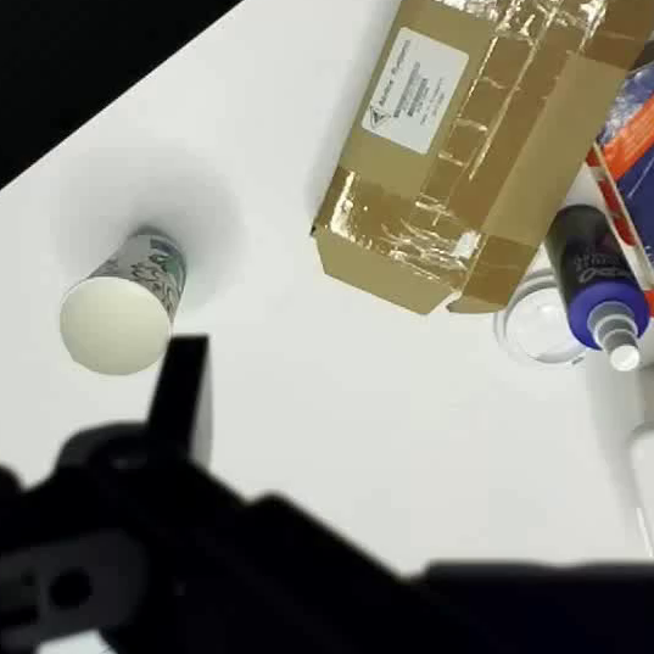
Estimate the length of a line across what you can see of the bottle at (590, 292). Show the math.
Physical size ≈ 4.9 cm
Opposite edges: (565, 305), (631, 272)
Size in pixels = √((631 - 565)² + (305 - 272)²) = 74 px
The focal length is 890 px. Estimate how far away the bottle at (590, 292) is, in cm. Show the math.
Depth = focal length × physical size / size in pixels = 890 × 4.9 / 74 = 58.9 cm
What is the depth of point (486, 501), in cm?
81.6
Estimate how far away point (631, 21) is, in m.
0.57
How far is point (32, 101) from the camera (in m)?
1.54
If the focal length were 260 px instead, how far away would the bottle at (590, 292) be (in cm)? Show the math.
Depth = focal length × physical size / size in pixels = 260 × 4.9 / 74 = 17.2 cm
